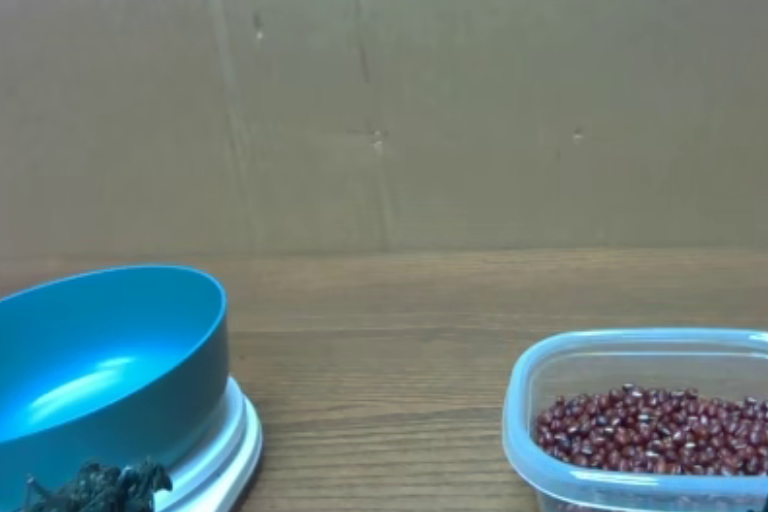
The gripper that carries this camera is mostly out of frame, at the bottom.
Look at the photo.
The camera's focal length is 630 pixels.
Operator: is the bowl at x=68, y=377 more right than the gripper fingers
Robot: no
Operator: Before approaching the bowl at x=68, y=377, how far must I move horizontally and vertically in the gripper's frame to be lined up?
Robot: Go 24.3 centimeters to the left and 14.6 centimeters down.
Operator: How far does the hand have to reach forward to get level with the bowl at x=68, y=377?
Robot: The bowl at x=68, y=377: 25.0 centimeters.
